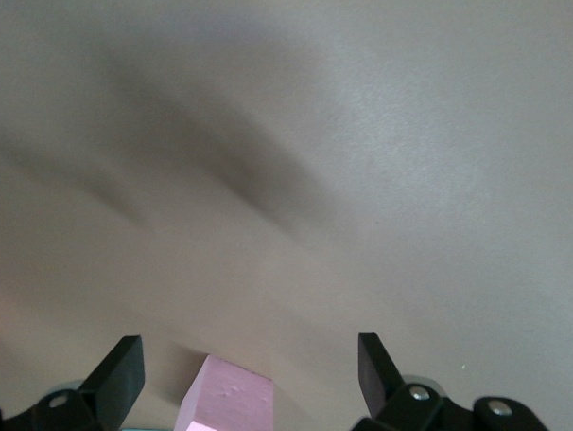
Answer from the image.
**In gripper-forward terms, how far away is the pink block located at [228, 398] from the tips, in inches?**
3.8 inches.

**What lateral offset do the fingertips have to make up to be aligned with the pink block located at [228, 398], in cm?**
Left by 2.4 centimetres.

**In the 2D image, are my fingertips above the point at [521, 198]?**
No.

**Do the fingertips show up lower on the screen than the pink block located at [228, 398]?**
No.

